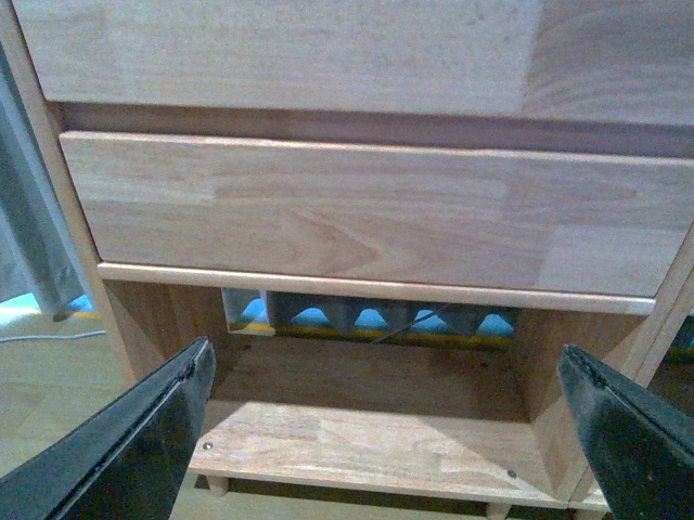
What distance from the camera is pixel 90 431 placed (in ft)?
0.23

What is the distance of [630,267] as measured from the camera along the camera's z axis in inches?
15.26

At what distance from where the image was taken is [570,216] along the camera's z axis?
1.195 ft

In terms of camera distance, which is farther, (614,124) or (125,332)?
(125,332)

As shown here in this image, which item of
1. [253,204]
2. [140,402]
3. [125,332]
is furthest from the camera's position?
[125,332]

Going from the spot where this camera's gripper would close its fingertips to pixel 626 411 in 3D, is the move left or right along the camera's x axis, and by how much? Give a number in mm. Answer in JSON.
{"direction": "right", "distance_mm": 44}

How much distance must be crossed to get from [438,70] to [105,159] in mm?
287

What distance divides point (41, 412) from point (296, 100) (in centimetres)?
93.1

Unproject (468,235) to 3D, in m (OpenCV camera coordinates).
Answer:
(0.109, -0.027, 0.384)

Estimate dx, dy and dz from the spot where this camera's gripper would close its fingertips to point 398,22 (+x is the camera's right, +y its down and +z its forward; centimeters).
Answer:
(2.7, -19.1, 19.7)

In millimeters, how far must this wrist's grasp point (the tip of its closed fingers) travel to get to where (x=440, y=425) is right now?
656

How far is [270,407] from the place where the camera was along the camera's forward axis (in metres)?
0.73

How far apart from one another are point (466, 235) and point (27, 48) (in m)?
0.39

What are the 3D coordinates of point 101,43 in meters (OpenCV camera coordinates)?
(-0.185, -0.168, 0.323)

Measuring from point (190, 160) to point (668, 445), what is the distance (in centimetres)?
36.9

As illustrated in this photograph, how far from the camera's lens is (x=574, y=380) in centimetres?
9.7

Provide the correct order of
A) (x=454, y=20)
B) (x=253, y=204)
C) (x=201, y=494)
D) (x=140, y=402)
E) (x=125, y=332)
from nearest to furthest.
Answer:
(x=140, y=402) → (x=454, y=20) → (x=253, y=204) → (x=125, y=332) → (x=201, y=494)

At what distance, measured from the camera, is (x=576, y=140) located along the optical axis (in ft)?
1.08

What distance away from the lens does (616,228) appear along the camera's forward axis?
14.47 inches

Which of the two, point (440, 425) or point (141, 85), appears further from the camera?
point (440, 425)

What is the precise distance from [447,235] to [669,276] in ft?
0.68

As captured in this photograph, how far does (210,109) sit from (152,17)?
0.07 m

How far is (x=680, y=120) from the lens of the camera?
0.31 meters

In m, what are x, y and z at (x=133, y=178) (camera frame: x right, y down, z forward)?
(-0.188, -0.078, 0.381)

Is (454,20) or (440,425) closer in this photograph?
(454,20)

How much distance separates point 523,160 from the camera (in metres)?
0.34

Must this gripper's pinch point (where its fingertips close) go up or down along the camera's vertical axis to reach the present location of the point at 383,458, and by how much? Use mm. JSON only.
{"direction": "down", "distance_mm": 266}
